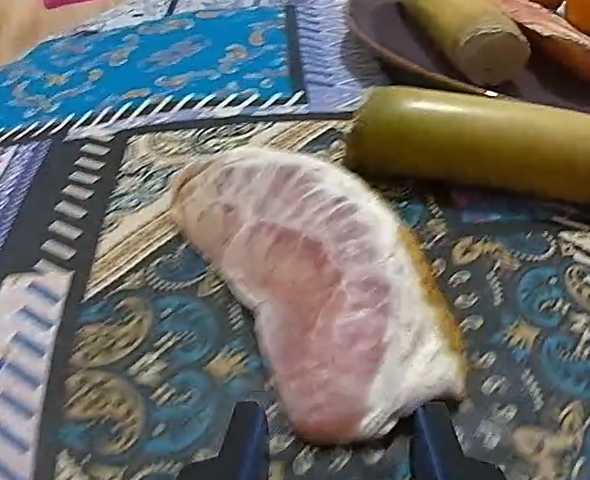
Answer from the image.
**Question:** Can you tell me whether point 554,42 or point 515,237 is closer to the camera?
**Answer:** point 515,237

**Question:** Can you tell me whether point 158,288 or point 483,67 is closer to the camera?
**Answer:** point 158,288

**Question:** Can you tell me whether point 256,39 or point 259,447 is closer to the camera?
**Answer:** point 259,447

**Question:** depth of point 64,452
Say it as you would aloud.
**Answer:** twelve centimetres

